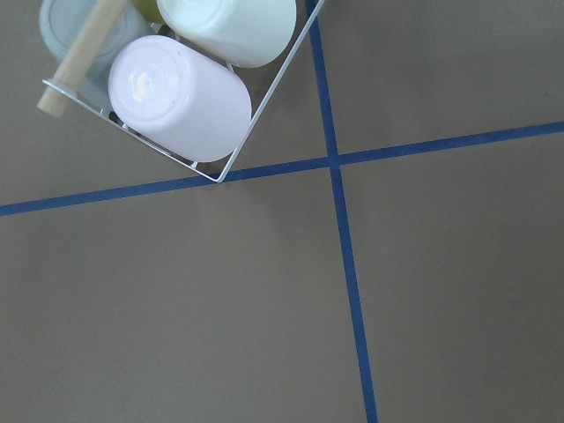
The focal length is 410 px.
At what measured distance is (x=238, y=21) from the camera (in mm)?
254

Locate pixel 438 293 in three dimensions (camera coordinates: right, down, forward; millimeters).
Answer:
(144, 74, 378)

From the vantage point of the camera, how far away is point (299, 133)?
15.45 inches

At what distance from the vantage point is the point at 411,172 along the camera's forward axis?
0.38 metres

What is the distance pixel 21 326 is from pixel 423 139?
43.0cm

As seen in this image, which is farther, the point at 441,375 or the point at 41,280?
the point at 41,280

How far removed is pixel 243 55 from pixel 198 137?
0.07 metres

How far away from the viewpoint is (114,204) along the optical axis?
1.316 ft

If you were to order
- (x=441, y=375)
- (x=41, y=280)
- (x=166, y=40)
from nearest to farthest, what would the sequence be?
(x=166, y=40)
(x=441, y=375)
(x=41, y=280)

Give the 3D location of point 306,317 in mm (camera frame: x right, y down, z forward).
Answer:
(22, 97, 385)

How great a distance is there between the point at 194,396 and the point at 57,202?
23.1 cm

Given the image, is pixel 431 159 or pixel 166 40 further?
pixel 431 159

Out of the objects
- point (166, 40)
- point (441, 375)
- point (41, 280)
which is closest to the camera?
point (166, 40)

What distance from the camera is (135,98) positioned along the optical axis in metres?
0.24

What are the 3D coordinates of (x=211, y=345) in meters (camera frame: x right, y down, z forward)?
(-0.068, 0.125, 0.389)

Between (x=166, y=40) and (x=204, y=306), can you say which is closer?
(x=166, y=40)

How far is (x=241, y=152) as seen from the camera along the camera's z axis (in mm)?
396

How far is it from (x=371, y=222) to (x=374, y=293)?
0.07m

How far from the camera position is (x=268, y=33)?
0.28 m

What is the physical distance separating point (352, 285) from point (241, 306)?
4.17 inches

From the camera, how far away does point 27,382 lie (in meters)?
0.40

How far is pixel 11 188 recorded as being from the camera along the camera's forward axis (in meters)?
0.41
